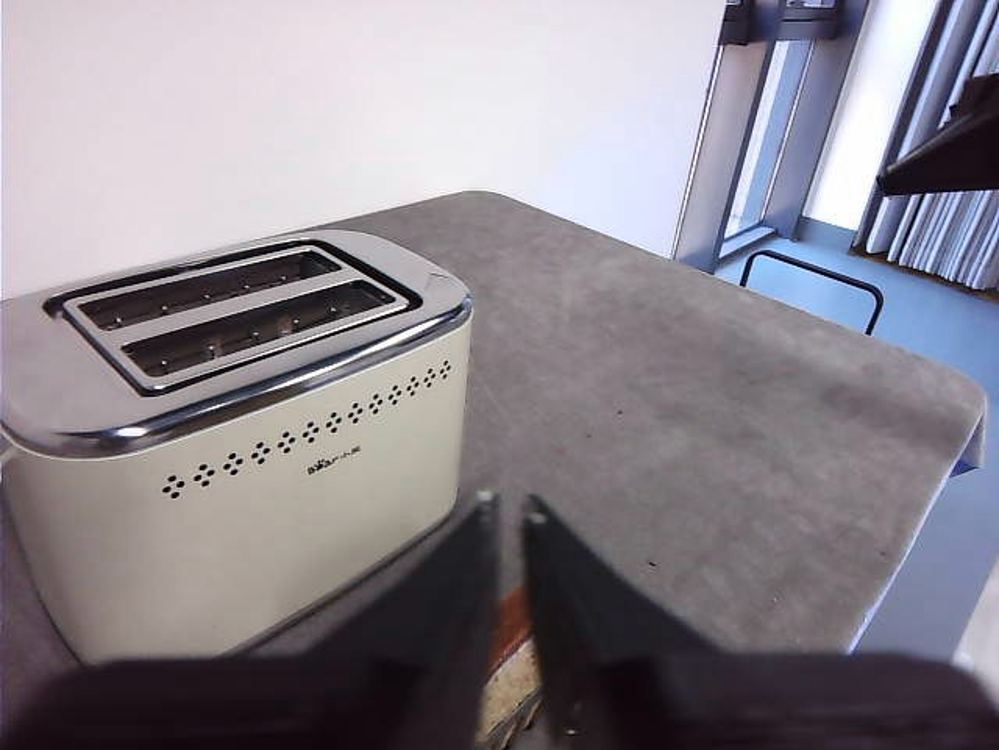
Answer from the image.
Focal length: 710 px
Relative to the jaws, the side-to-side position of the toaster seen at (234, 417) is 4.8 in left.
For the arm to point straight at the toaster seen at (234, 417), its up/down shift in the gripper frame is 2.2 in down.
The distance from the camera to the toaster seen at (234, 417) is 12.4 in.
